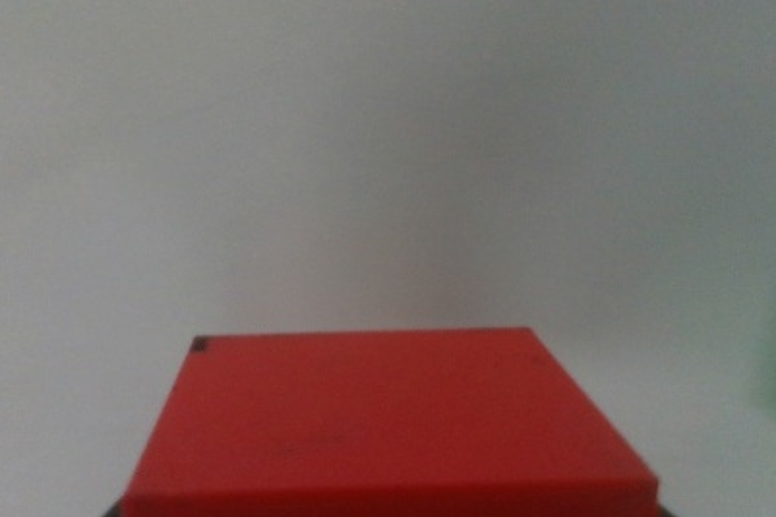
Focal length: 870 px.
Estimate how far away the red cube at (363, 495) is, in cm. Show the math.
Actual span ≈ 5.3 cm
Edges: (124, 495), (656, 495)
Span in pixels = 656 - 124 = 532 px
Depth = focal length × actual span / span in pixels = 870 × 5.3 / 532 = 8.7 cm
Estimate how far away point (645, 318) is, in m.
0.18
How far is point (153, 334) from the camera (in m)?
0.17
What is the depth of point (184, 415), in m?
0.10
